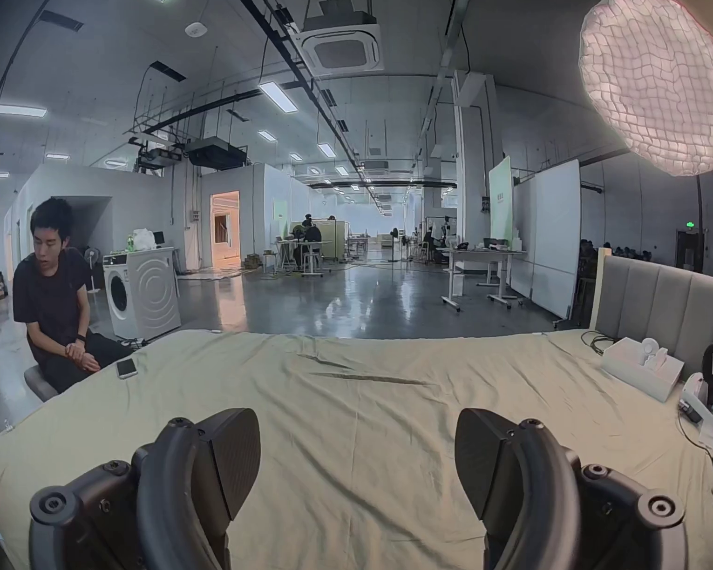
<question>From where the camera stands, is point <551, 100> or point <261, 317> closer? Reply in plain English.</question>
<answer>When point <551, 100> and point <261, 317> are compared by distance to the camera, the closer is point <261, 317>.</answer>
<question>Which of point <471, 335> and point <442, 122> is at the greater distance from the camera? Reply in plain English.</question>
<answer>Of point <471, 335> and point <442, 122>, the camera is farther from point <442, 122>.</answer>
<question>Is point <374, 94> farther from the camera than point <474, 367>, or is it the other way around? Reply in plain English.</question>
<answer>Of the pair point <374, 94> and point <474, 367>, the one farther out is point <374, 94>.</answer>
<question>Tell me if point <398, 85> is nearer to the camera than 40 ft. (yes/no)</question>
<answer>yes</answer>
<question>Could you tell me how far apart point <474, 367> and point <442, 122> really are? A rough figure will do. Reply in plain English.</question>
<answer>The distance from point <474, 367> to point <442, 122> is 24 ft.</answer>
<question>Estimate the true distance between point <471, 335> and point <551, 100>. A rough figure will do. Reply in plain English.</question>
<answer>As the crow flies, point <471, 335> to point <551, 100> is 24 ft.</answer>
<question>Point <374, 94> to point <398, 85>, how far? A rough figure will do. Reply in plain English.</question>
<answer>The direct distance between point <374, 94> and point <398, 85> works out to 2 ft.</answer>
